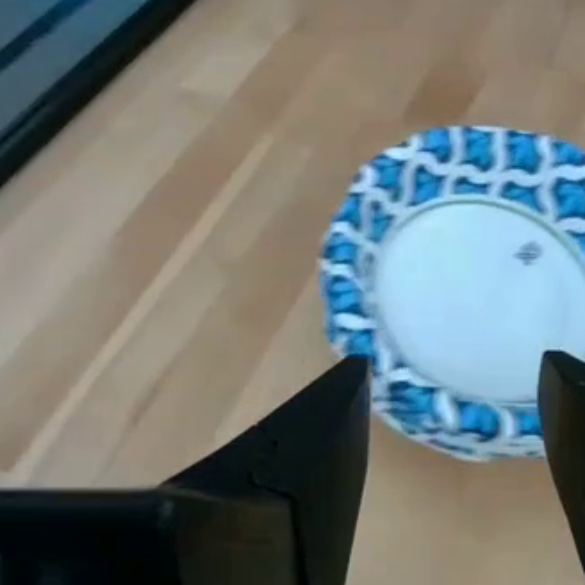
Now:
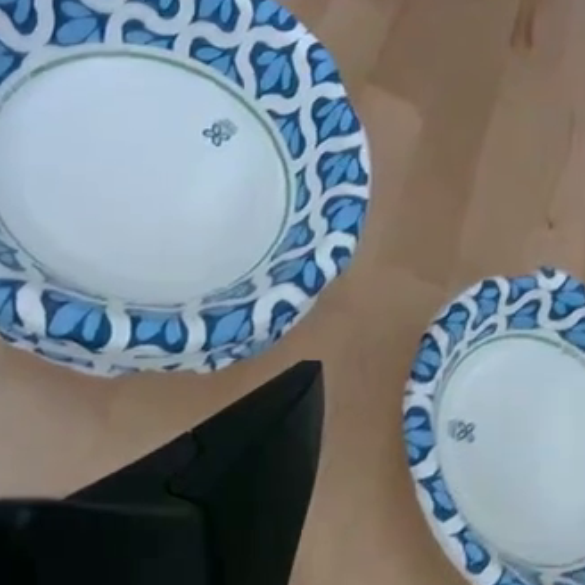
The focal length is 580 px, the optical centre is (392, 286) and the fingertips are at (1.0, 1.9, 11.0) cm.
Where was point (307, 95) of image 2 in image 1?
out of view
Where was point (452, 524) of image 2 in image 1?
out of view
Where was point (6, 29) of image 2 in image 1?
[385, 201]
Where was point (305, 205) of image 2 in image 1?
out of view
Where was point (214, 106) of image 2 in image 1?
[521, 232]
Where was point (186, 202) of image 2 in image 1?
[513, 315]
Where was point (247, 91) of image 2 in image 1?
[547, 217]
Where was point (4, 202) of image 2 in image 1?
[396, 329]
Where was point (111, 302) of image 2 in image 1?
[486, 401]
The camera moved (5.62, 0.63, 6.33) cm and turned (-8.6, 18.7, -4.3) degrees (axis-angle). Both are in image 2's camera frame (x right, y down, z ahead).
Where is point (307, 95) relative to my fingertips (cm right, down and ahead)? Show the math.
Match in image 1: out of view, so can't triangulate
Depth: about 27.5 cm
Right of the camera = (x - centre x) * depth / focal length = (307 - 392) * 27.5 / 580 = -4.0 cm
Down from the camera = (y - centre y) * depth / focal length = (95 - 286) * 27.5 / 580 = -9.1 cm
From the fingertips = (right, down, depth) - fingertips = (-4.0, -9.1, 27.5) - (1.0, 1.9, 11.0) = (-5.0, -11.0, 16.5) cm
Between the fingers? no
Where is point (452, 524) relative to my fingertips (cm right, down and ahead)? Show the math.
Match in image 1: out of view, so can't triangulate
Depth: about 25.3 cm
Right of the camera = (x - centre x) * depth / focal length = (452 - 392) * 25.3 / 580 = 2.6 cm
Down from the camera = (y - centre y) * depth / focal length = (524 - 286) * 25.3 / 580 = 10.4 cm
From the fingertips = (right, down, depth) - fingertips = (2.6, 10.4, 25.3) - (1.0, 1.9, 11.0) = (1.6, 8.5, 14.3) cm
Between the fingers? no
